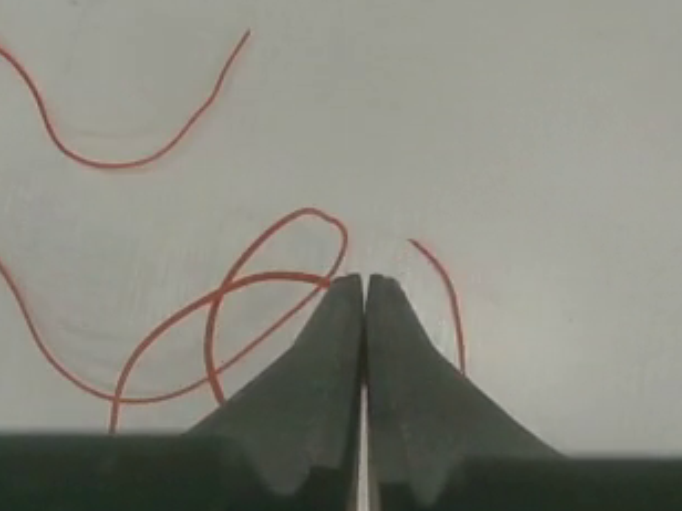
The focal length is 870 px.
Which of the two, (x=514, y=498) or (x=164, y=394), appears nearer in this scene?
(x=514, y=498)

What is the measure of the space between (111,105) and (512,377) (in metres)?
0.207

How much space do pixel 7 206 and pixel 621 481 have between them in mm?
361

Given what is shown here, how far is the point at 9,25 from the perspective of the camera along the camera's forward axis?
364mm

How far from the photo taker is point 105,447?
1.41 inches

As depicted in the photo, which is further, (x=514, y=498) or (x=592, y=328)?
(x=592, y=328)

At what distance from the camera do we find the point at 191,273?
1.210 ft

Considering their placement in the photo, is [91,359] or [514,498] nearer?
[514,498]

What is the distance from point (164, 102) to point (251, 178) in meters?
0.049

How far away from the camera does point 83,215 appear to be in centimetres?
36.5

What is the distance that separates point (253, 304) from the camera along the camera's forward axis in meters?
0.371

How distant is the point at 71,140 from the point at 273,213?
89 mm

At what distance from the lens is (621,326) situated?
1.264ft

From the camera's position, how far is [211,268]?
0.370m

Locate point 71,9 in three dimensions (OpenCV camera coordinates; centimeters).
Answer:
(-11.4, -10.6, 36.7)

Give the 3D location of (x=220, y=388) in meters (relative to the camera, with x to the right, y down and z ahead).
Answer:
(-0.049, 0.053, 0.367)

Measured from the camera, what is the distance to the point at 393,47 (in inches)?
14.90

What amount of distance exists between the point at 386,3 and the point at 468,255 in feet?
0.384

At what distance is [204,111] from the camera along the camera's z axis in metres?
0.371

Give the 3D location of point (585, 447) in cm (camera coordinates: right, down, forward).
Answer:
(10.7, 8.3, 38.4)

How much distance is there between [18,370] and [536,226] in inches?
8.92
